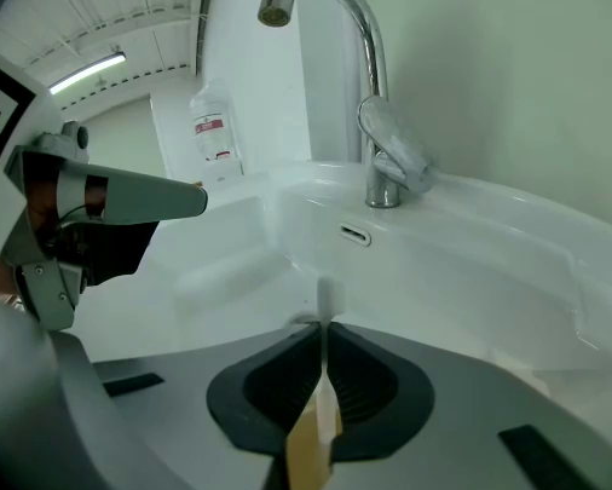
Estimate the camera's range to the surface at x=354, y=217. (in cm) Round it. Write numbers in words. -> twenty-two centimetres
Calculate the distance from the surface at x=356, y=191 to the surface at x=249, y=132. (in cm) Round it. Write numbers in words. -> seventy-eight centimetres
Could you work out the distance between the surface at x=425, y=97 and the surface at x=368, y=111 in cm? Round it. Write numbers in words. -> twenty-four centimetres
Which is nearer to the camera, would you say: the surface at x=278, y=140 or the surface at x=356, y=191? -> the surface at x=356, y=191
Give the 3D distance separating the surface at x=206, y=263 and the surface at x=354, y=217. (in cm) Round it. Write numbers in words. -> thirty-five centimetres
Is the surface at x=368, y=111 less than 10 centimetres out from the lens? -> no
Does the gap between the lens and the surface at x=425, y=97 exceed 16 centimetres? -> yes
